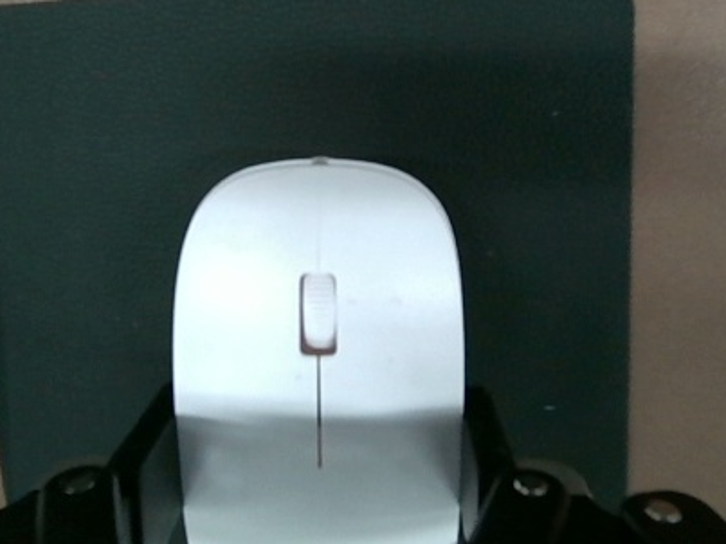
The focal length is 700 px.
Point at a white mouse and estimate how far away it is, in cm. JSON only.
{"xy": [319, 379], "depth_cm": 13.6}
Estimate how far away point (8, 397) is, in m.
0.178
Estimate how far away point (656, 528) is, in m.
0.102
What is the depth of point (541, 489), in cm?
11.3
